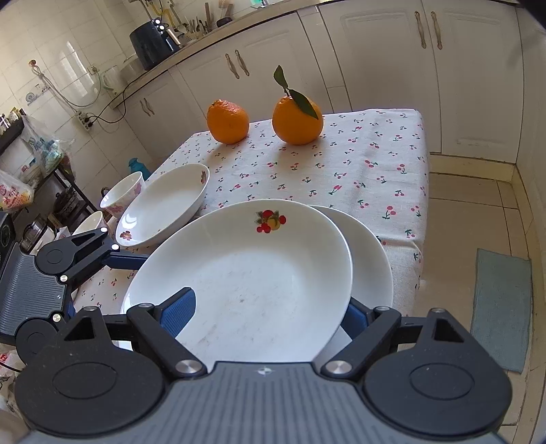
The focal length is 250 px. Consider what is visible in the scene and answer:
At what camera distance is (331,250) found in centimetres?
15.2

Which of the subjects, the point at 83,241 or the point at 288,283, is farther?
the point at 83,241

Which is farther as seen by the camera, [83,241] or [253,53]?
[253,53]

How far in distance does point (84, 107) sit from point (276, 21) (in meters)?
1.548

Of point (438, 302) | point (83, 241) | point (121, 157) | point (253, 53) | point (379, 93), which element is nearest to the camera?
point (83, 241)

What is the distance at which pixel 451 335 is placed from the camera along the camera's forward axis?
6.8 cm

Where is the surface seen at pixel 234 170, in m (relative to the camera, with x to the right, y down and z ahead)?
(-0.049, -0.106, 0.410)

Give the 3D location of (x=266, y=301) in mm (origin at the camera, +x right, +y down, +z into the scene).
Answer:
(1, 44, 165)

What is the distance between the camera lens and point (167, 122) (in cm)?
153.2

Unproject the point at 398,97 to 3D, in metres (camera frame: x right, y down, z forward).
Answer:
(0.520, -0.533, 0.783)

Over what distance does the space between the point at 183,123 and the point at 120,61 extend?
3.248ft

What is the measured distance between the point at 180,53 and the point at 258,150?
3.430 feet

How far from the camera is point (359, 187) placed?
0.271 meters

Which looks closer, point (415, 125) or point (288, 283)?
point (288, 283)

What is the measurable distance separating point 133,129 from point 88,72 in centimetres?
66.5

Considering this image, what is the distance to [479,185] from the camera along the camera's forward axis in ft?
2.533

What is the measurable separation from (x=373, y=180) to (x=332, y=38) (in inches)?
32.10

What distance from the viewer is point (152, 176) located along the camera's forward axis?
565 millimetres

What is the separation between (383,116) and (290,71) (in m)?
0.754

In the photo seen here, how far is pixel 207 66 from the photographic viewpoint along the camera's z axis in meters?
1.053

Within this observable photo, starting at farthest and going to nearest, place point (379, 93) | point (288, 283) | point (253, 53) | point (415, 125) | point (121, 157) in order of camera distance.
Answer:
1. point (121, 157)
2. point (253, 53)
3. point (379, 93)
4. point (415, 125)
5. point (288, 283)

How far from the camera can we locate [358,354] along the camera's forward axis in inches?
2.46

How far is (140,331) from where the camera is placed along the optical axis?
70mm
